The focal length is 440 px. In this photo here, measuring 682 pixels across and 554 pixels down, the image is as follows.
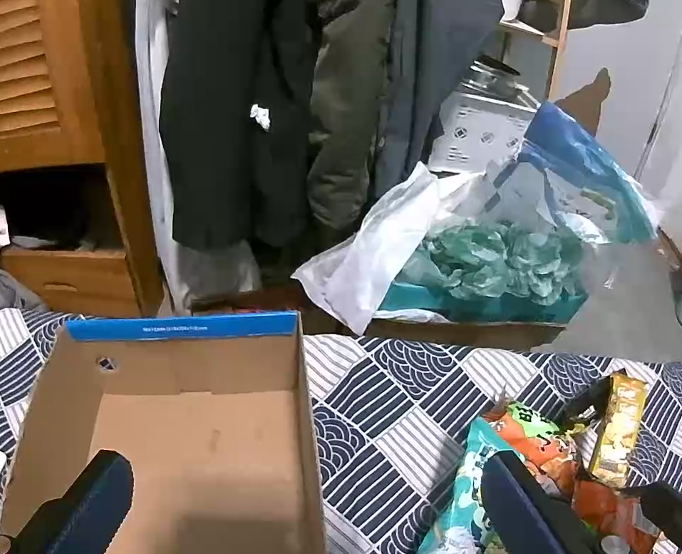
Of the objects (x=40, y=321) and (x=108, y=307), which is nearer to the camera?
(x=40, y=321)

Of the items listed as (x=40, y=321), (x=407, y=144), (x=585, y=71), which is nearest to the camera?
(x=40, y=321)

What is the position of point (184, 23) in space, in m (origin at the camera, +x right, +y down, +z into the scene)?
(-0.191, -0.336, 0.472)

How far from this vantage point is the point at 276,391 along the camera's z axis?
430 millimetres

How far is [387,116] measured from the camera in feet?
1.81

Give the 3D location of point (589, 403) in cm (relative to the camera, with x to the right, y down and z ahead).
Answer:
(24.5, 11.5, 36.4)

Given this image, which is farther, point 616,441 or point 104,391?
point 104,391

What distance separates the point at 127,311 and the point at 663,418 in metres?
1.00

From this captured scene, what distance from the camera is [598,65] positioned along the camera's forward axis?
1.33 meters

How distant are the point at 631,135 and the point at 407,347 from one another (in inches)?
66.84

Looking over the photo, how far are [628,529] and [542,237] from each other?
408 mm

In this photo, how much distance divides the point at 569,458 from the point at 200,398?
37.3 cm

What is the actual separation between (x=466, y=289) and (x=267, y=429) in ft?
0.98

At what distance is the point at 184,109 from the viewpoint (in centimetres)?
52.7

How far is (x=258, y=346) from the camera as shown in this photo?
38.3 cm

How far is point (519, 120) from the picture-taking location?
0.72 metres

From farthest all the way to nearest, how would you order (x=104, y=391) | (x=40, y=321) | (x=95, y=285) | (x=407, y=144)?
(x=95, y=285) > (x=407, y=144) > (x=40, y=321) > (x=104, y=391)

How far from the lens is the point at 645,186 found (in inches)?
61.92

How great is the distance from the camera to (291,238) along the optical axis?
65.3 centimetres

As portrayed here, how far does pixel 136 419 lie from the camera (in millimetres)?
387

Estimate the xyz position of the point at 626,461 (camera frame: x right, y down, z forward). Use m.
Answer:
(0.265, 0.156, 0.309)

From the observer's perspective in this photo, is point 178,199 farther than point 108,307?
No

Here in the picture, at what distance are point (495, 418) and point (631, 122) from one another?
1716 mm
